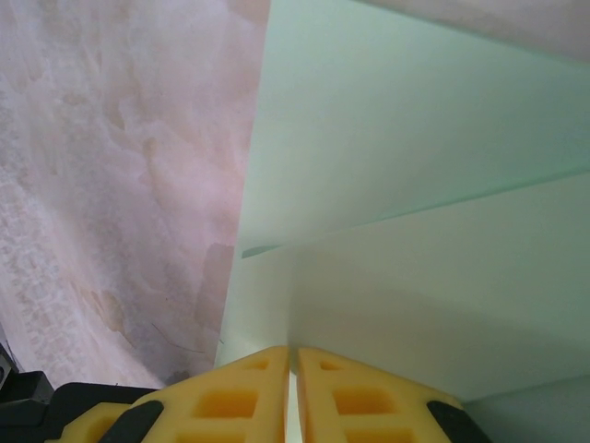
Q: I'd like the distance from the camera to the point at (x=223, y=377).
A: 73mm
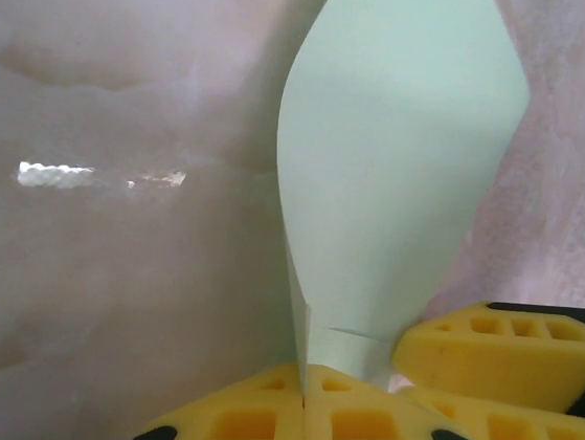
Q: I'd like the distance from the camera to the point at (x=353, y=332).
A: 125mm
